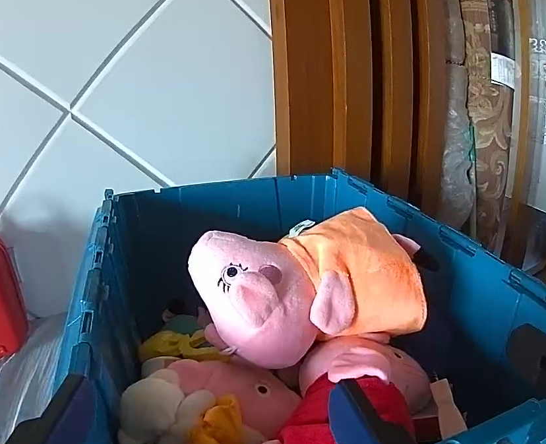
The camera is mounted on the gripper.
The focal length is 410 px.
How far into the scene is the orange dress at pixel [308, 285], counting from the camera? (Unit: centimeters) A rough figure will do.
30 centimetres
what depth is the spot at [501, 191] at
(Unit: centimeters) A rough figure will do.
114 centimetres
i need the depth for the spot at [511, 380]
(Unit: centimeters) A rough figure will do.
32 centimetres
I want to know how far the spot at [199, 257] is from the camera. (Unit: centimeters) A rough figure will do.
31 centimetres
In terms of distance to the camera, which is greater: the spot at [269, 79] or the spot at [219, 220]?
the spot at [269, 79]
